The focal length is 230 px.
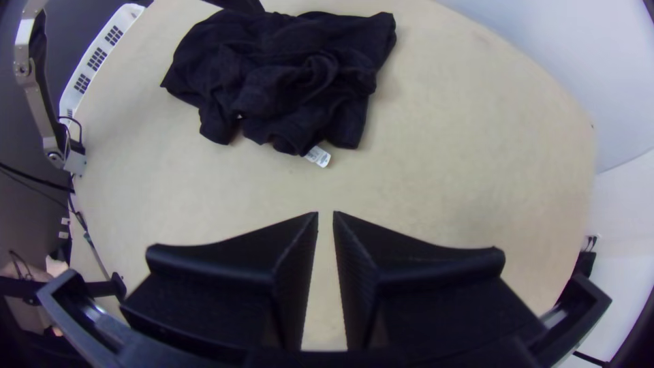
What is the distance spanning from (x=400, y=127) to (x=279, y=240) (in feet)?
0.754

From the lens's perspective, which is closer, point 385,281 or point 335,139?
point 385,281

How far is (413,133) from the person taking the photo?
25.6cm

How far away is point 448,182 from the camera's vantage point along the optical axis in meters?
0.236

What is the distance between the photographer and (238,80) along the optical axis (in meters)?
0.271

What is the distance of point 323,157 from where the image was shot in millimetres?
260

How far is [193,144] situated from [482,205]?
0.380m

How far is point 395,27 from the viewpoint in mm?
286

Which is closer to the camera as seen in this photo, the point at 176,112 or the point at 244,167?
the point at 244,167

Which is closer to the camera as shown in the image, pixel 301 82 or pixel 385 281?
pixel 385 281

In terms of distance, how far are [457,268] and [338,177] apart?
0.705ft

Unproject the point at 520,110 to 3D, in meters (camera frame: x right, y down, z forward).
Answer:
(0.275, -0.065, 0.245)

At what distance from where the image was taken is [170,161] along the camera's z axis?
0.944ft

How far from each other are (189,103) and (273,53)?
0.158 meters

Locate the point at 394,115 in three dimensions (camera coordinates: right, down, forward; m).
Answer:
(0.079, -0.048, 0.265)

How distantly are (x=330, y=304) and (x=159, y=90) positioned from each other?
16.96 inches

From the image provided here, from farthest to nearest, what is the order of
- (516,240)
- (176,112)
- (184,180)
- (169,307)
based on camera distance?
(176,112) > (184,180) > (516,240) > (169,307)

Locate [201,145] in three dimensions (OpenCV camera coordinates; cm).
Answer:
(-17.1, -1.5, 28.7)

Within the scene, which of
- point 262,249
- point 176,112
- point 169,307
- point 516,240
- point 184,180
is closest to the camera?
point 169,307

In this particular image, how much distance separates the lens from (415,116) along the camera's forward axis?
0.262 meters

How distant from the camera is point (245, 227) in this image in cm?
24.9

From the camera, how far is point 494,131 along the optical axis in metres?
0.243
